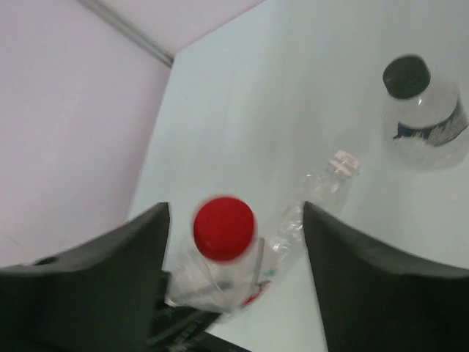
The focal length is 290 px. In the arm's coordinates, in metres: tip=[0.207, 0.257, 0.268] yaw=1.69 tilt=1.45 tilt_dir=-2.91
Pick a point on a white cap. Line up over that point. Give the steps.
White cap: at (344, 161)
Going straight down, the gripper lands at: (235, 210)
Offset right in the image ≈ -0.009 m, after correcting for the viewing angle (in raw pixels, the point is right of the landing spot)
Offset up in the image ≈ 0.131 m
Image right, in the arm's axes = (cos(yaw), sin(yaw)) = (cos(1.69), sin(1.69)) = (-0.119, 0.993)
Image up, in the arm's axes = (-sin(yaw), cos(yaw)) = (-0.993, -0.119)
Move = offset right * image right + offset up * image up = -0.009 * (-0.119, 0.993) + 0.131 * (-0.993, -0.119) = (-0.129, -0.025) m
Target = tip + move = (0.207, 0.257) + (-0.129, -0.025) = (0.078, 0.232) m
Distance to move = sqrt((-0.129)^2 + (-0.025)^2) = 0.131 m
Lined up to begin with (within 0.02 m)? 0.131 >= 0.02, so no
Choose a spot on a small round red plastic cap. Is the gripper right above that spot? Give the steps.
Small round red plastic cap: at (223, 227)
Going straight down, the gripper lands at: (235, 210)
Offset right in the image ≈ 0.003 m
Offset up in the image ≈ -0.014 m
Image right, in the arm's axes = (cos(yaw), sin(yaw)) = (cos(1.69), sin(1.69)) = (-0.119, 0.993)
Image up, in the arm's axes = (-sin(yaw), cos(yaw)) = (-0.993, -0.119)
Move = offset right * image right + offset up * image up = 0.003 * (-0.119, 0.993) + (-0.014) * (-0.993, -0.119) = (0.014, 0.005) m
Target = tip + move = (0.207, 0.257) + (0.014, 0.005) = (0.221, 0.262) m
Distance to move = sqrt(0.014^2 + 0.005^2) = 0.015 m
Lined up (within 0.02 m)? 0.015 < 0.02, so yes
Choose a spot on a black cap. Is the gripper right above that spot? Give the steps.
Black cap: at (407, 77)
Going straight down, the gripper lands at: (235, 210)
Offset right in the image ≈ 0.088 m
Offset up in the image ≈ 0.113 m
Image right, in the arm's axes = (cos(yaw), sin(yaw)) = (cos(1.69), sin(1.69)) = (-0.119, 0.993)
Image up, in the arm's axes = (-sin(yaw), cos(yaw)) = (-0.993, -0.119)
Move = offset right * image right + offset up * image up = 0.088 * (-0.119, 0.993) + 0.113 * (-0.993, -0.119) = (-0.123, 0.074) m
Target = tip + move = (0.207, 0.257) + (-0.123, 0.074) = (0.084, 0.331) m
Distance to move = sqrt((-0.123)^2 + 0.074^2) = 0.144 m
Lined up (within 0.02 m)? 0.144 >= 0.02, so no
